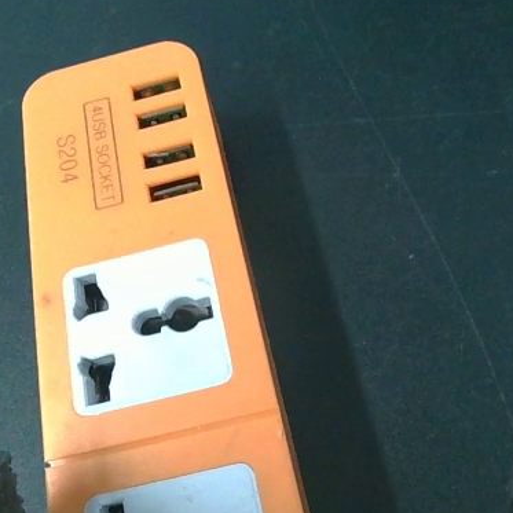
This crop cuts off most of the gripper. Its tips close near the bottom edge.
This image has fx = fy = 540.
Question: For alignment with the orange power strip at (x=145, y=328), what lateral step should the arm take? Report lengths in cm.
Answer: For the orange power strip at (x=145, y=328): 3 cm left.

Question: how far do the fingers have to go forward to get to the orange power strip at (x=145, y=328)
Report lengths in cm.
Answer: Roughly 3 cm.

